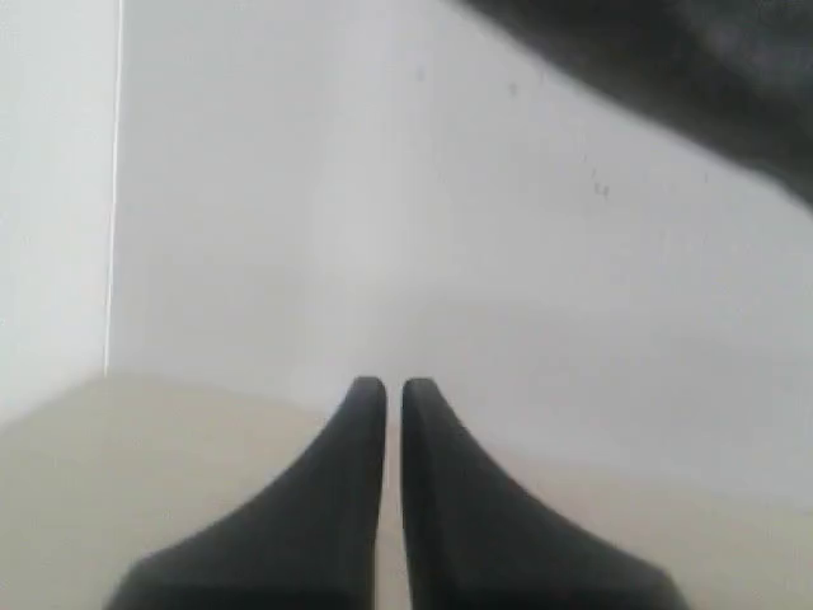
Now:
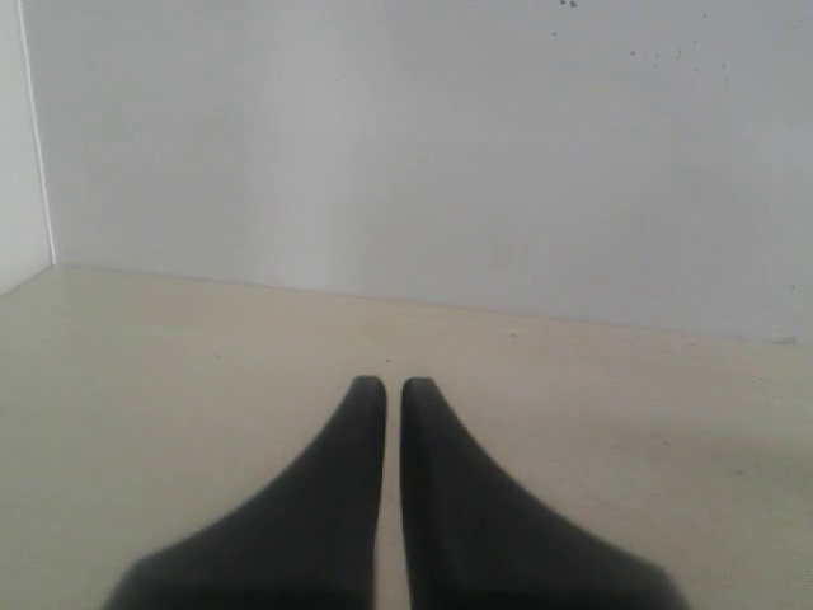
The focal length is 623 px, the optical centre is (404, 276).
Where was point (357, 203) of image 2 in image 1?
[394, 347]
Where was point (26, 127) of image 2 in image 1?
[103, 255]
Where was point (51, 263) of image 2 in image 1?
[103, 372]
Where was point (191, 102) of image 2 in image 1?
[253, 245]
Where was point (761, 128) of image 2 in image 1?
[783, 315]
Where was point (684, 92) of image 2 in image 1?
[708, 275]
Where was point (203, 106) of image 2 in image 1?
[264, 249]
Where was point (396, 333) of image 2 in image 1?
hidden
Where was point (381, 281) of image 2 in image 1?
hidden
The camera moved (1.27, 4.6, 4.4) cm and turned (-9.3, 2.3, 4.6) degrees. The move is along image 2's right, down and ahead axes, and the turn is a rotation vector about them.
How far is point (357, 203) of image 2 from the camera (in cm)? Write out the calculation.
In image 1: (394, 347)
Lens distortion: small
With the camera's turn undone = (394, 347) rotated by (9.3, -2.3, -4.6) degrees = (371, 247)
Parallax in y = 247 - 203 = 44 px
Pixels from centre = 247 - 276 = -29 px
Depth = (focal length * move down - pixels from centre * move ahead) / parallax = (623 * 4.6 - (-29) * 4.4) / 44 = (2865.8 - (-127.6)) / 44 = 2993.4 / 44 = 68.0 cm
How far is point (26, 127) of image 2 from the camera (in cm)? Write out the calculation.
In image 1: (103, 255)
Lens distortion: small
With the camera's turn undone = (103, 255) rotated by (9.3, -2.3, -4.6) degrees = (62, 177)
Parallax in y = 177 - 127 = 50 px
Pixels from centre = 177 - 276 = -99 px
Depth = (focal length * move down - pixels from centre * move ahead) / parallax = (623 * 4.6 - (-99) * 4.4) / 50 = (2865.8 - (-435.6)) / 50 = 3301.4 / 50 = 66.0 cm
